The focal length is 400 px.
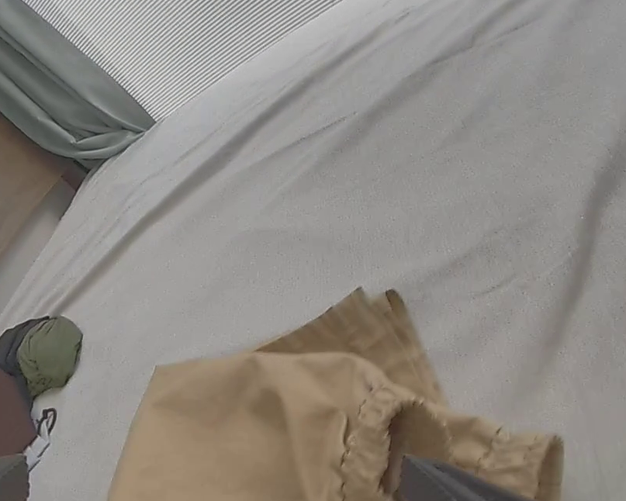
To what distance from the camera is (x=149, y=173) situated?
0.826 metres

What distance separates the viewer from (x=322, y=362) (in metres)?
0.213

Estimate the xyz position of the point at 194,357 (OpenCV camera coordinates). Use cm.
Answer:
(-10.2, 9.5, 33.4)

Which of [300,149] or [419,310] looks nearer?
[419,310]

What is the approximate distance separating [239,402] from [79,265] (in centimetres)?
60.6

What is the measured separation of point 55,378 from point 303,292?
1.175 ft

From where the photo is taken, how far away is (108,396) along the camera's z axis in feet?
1.185

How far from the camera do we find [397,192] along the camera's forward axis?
337 mm

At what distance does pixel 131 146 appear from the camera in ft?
3.899

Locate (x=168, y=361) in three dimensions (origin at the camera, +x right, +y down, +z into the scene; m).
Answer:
(-0.131, 0.104, 0.349)

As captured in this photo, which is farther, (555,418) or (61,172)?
(61,172)

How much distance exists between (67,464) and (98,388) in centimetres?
9.0

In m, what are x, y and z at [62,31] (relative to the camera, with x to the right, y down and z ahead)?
(-0.791, -0.747, 1.060)

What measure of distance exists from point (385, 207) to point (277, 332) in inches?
5.23

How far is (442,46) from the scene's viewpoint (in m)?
0.468

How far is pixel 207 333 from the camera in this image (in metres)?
0.346

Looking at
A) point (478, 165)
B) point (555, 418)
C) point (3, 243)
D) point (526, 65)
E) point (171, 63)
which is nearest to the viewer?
point (555, 418)

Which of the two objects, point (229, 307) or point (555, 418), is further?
point (229, 307)

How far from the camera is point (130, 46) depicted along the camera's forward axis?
1128mm

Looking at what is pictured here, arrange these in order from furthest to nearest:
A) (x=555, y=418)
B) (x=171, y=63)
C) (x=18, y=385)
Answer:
(x=171, y=63) → (x=18, y=385) → (x=555, y=418)

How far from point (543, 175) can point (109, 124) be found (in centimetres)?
128.4

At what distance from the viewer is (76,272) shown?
659 millimetres

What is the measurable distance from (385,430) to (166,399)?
15.8cm
